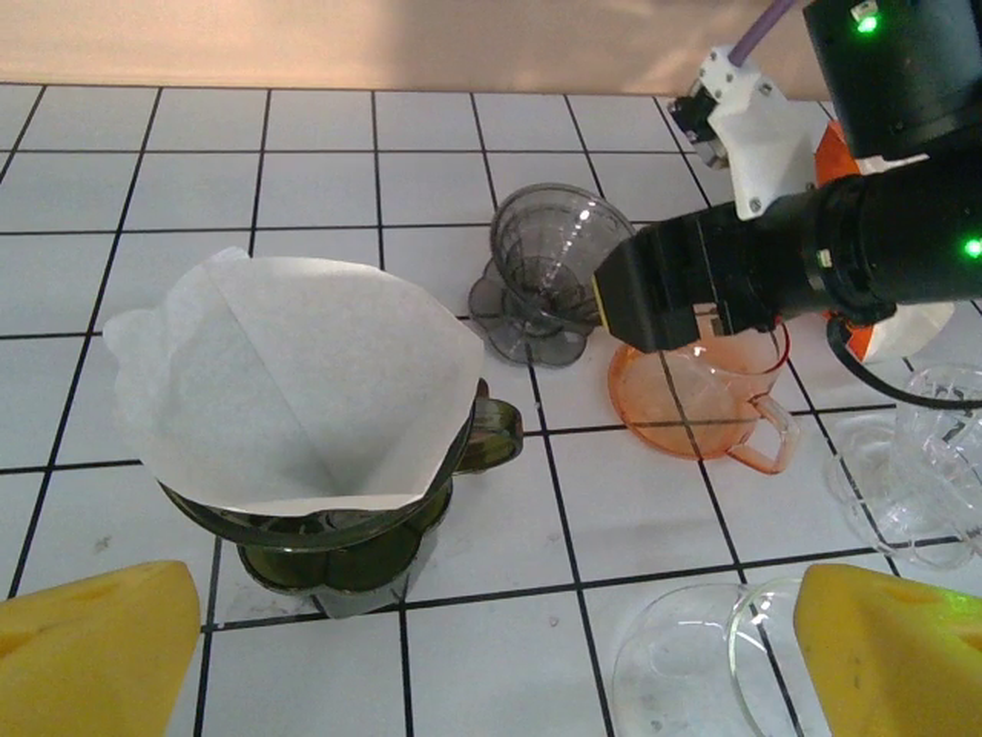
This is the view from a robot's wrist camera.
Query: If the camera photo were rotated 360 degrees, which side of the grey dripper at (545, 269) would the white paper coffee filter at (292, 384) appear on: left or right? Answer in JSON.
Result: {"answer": "left"}
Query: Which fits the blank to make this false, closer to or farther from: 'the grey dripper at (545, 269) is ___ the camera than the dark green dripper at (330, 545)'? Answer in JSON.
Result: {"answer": "closer to"}
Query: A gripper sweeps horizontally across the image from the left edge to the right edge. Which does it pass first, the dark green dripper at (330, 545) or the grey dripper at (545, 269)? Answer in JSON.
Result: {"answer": "the dark green dripper"}
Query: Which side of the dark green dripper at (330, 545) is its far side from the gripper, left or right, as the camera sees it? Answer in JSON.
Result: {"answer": "left"}
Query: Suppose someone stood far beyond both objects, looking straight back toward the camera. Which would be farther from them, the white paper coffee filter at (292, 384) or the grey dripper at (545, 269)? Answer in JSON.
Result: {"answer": "the white paper coffee filter"}
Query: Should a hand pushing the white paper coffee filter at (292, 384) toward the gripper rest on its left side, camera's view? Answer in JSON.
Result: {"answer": "yes"}
